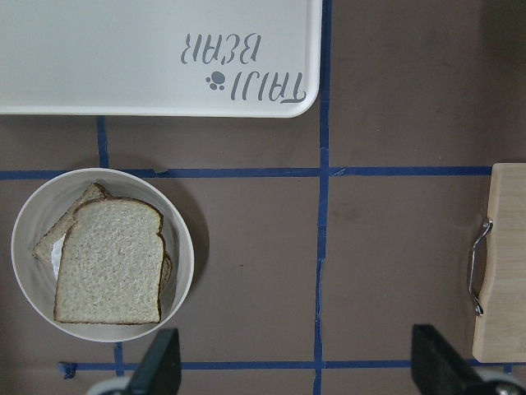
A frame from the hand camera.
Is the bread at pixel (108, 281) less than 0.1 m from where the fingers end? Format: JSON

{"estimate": false}

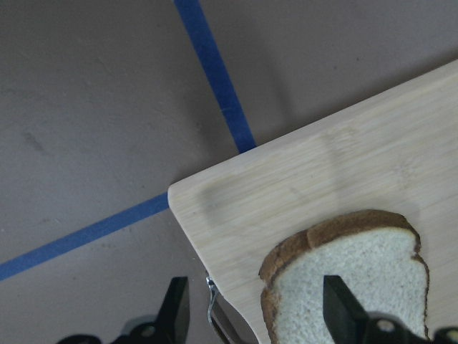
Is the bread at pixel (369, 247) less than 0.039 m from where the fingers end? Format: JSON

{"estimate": false}

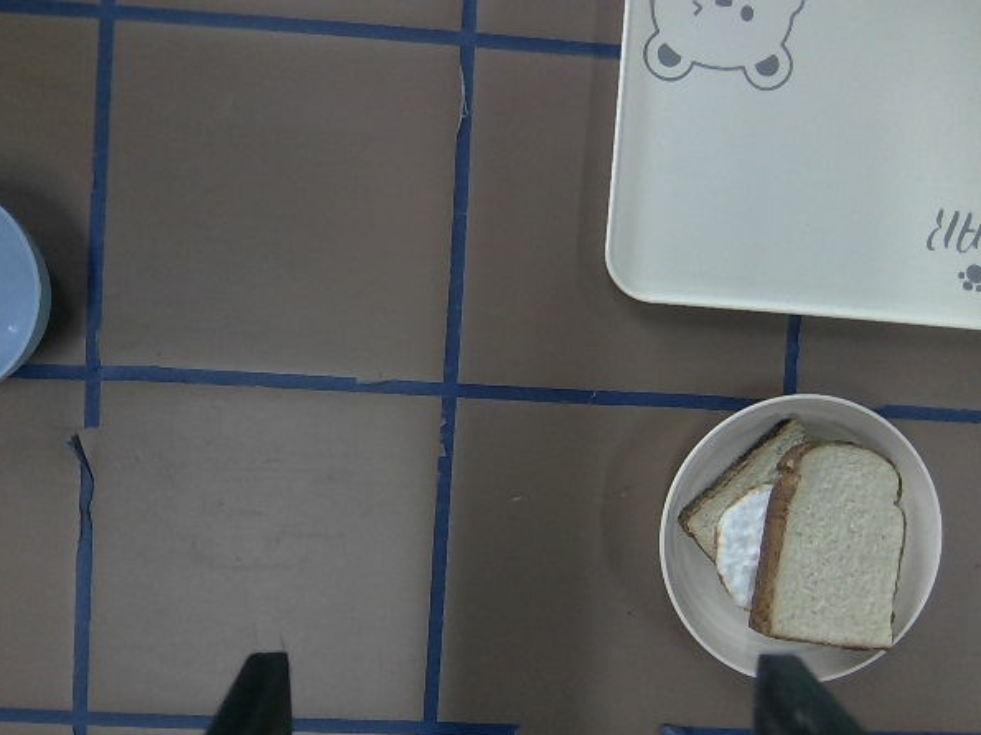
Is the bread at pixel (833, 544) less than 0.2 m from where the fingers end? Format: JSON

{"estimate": false}

